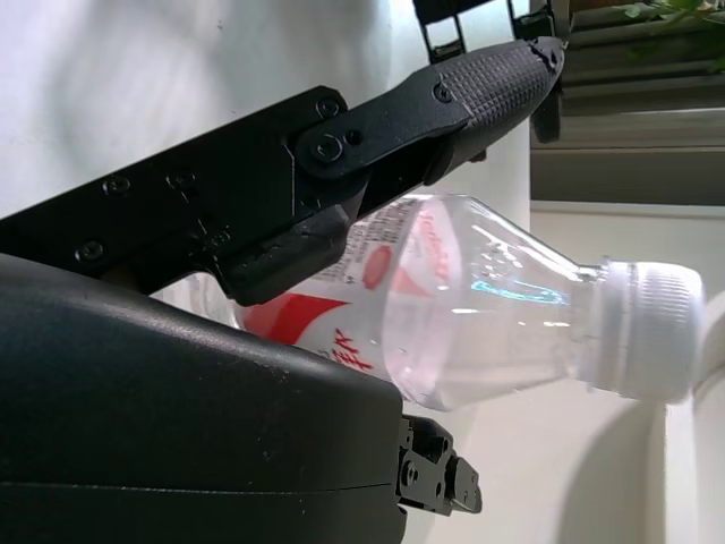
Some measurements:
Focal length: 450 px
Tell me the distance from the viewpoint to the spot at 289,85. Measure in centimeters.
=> About 24 cm.
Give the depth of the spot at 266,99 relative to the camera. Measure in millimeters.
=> About 227 mm.
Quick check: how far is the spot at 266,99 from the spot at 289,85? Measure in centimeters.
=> About 2 cm.
